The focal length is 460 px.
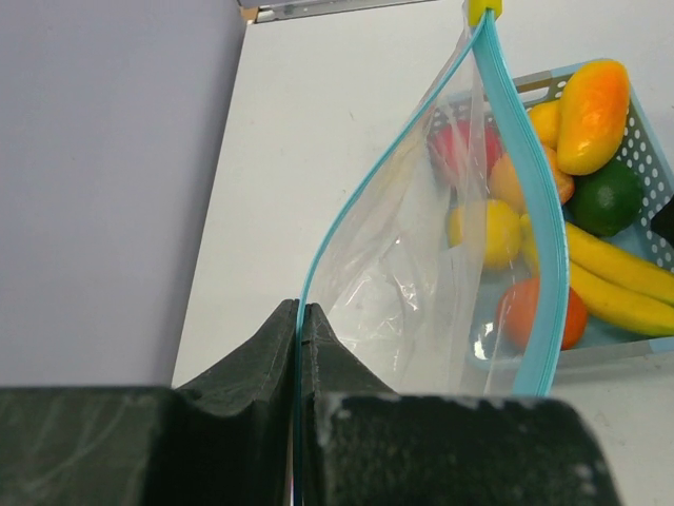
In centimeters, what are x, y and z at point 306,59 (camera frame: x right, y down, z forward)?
(-4.6, -29.1, 68.8)

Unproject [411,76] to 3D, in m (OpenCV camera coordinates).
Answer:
(0.101, -0.241, 0.630)

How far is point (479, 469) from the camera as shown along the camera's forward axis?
0.03 metres

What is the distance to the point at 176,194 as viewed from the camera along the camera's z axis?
61.0 centimetres

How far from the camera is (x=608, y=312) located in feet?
1.36

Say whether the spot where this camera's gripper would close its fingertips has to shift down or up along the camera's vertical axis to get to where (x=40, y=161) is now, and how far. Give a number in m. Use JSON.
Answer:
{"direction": "up", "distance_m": 0.102}

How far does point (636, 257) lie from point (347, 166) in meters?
0.34

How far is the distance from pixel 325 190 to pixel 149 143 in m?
0.23

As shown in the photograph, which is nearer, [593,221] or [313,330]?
[313,330]

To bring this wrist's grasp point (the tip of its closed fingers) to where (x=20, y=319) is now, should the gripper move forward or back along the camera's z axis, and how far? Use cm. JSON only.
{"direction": "forward", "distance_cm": 23.6}

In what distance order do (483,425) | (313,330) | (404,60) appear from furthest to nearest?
(404,60) > (313,330) > (483,425)

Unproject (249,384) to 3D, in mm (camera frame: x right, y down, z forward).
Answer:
(-15, 23, 79)

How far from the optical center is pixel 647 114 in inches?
20.96

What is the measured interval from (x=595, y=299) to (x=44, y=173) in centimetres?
51.8

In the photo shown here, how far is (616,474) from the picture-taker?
42.1 cm

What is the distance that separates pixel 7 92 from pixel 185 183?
270 millimetres

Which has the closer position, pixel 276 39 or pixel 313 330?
pixel 313 330

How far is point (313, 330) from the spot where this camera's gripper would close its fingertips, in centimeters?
3.6

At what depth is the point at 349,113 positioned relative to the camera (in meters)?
0.64

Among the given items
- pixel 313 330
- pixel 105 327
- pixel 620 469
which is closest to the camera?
pixel 313 330

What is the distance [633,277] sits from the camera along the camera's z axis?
41.6 centimetres

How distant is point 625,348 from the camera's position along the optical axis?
1.327 feet

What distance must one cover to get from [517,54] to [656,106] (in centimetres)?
17.4

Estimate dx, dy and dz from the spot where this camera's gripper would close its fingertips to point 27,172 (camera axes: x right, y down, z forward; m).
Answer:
(-0.262, -0.090, 0.240)

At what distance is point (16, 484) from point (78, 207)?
483mm

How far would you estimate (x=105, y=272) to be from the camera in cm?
48.4
